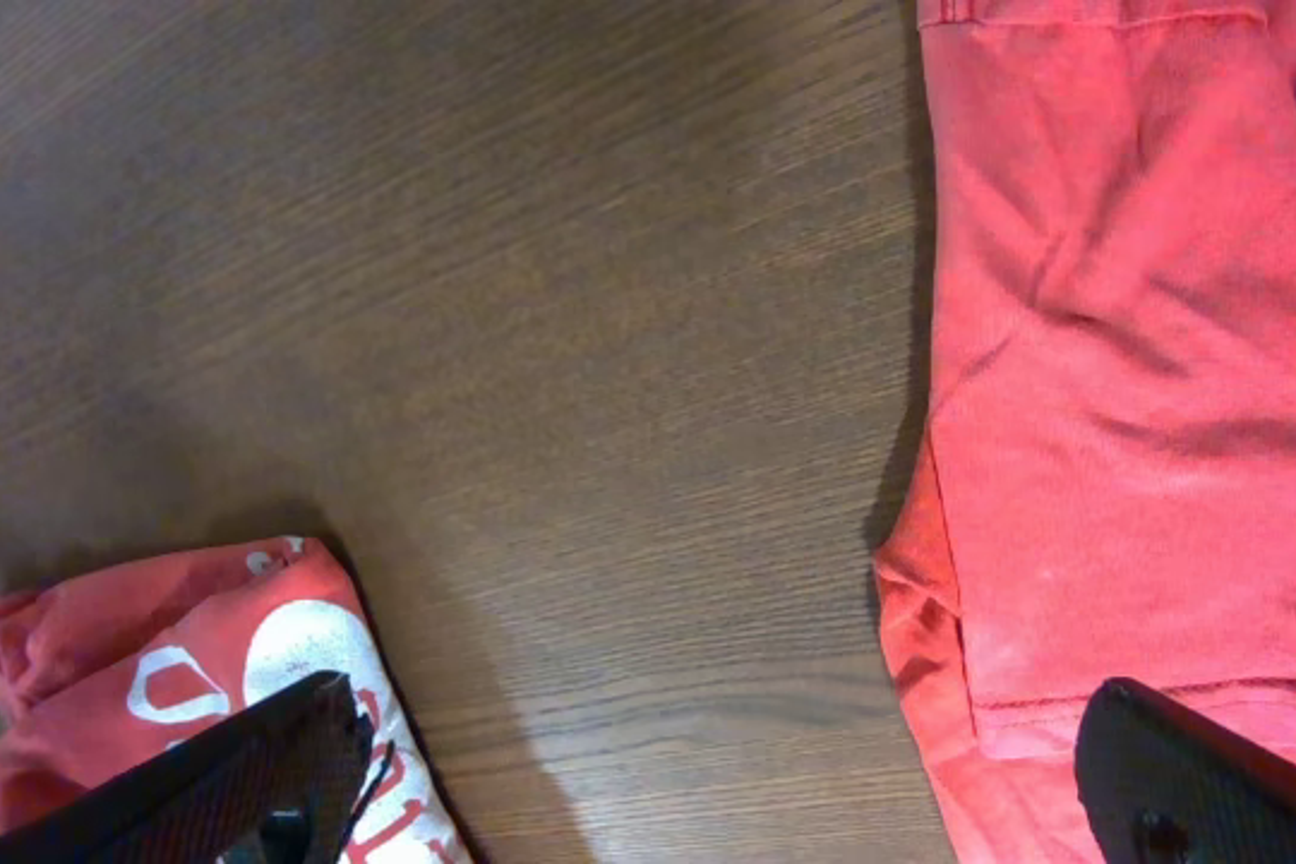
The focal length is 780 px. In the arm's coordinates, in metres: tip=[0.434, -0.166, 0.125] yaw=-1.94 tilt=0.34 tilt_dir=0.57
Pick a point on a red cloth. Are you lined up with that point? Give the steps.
Red cloth: at (1198, 514)
Where the gripper would land: (850, 450)
Gap right in the picture: about 0.086 m
Gap up in the picture: about -0.007 m
Picture right, in the arm's axes = (cos(yaw), sin(yaw)) = (cos(-1.94), sin(-1.94)) = (-0.361, -0.933)
Picture up, in the arm's axes = (-sin(yaw), cos(yaw)) = (0.933, -0.361)
Move = gap right * picture right + gap up * picture up = 0.086 * (-0.361, -0.933) + (-0.007) * (0.933, -0.361) = (-0.038, -0.078) m
Target = tip + move = (0.434, -0.166) + (-0.038, -0.078) = (0.396, -0.244) m
Distance to move = sqrt((-0.038)^2 + (-0.078)^2) = 0.087 m
Lined up (within 0.02 m)? 0.087 >= 0.02, so no
